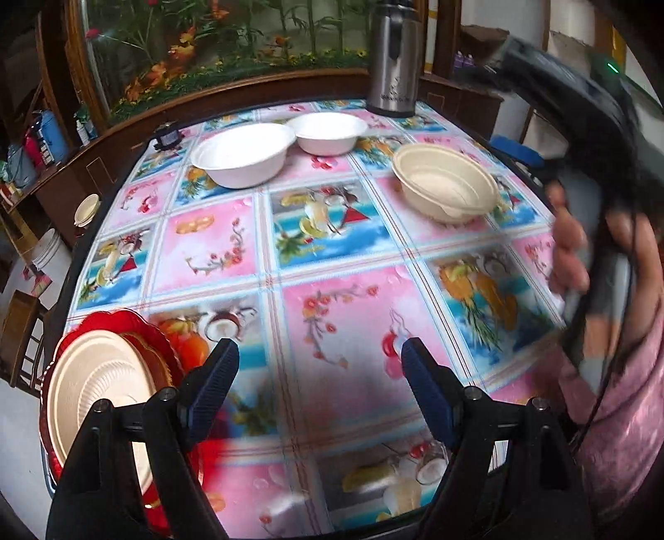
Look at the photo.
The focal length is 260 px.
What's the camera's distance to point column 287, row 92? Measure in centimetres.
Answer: 103.6 centimetres
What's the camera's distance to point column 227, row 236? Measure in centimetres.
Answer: 27.9 centimetres
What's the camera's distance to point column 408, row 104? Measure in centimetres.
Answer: 47.5 centimetres
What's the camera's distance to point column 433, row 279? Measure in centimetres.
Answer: 23.3 centimetres
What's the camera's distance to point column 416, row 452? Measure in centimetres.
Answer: 14.0 centimetres
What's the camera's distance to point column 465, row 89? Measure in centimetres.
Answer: 98.5 centimetres
